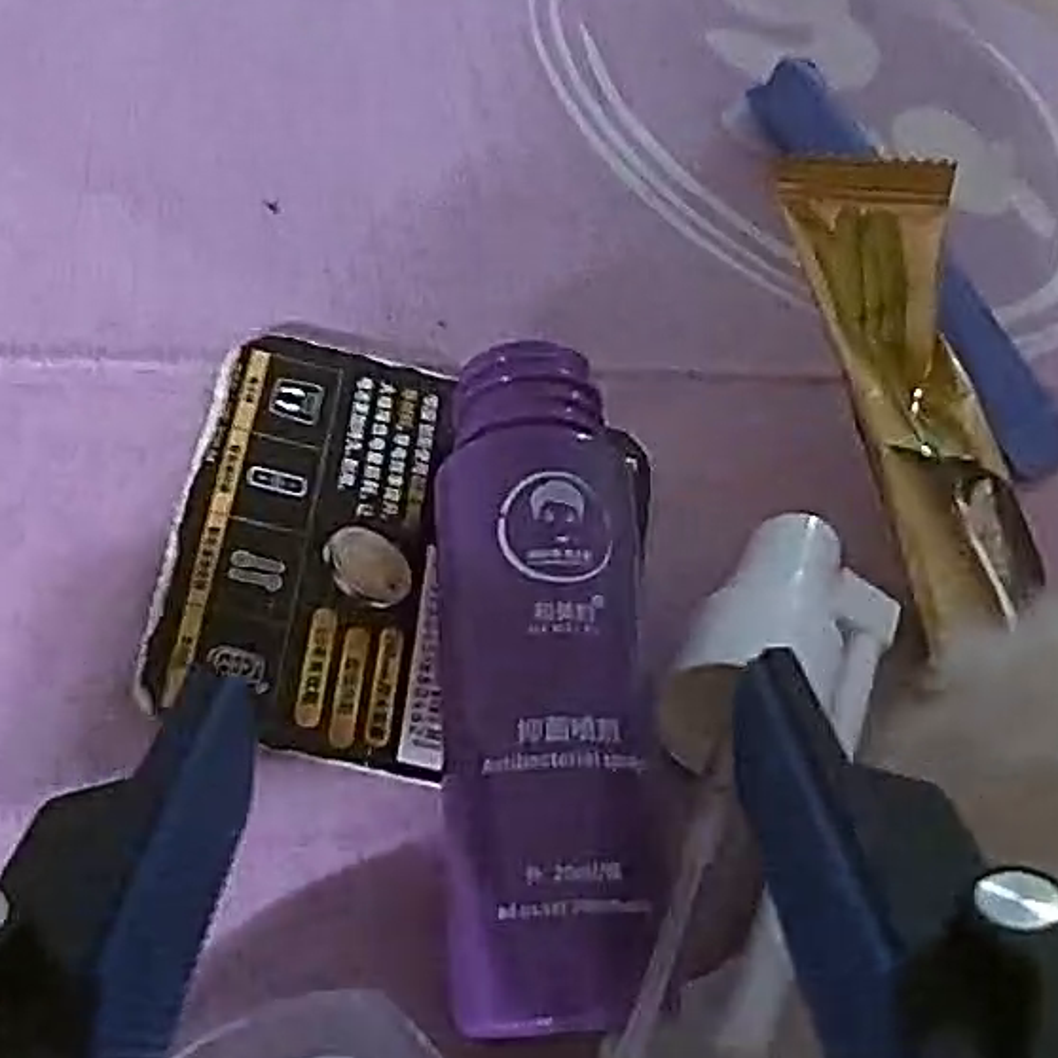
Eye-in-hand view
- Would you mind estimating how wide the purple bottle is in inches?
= 0.9
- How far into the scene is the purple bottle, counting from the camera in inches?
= 4.6
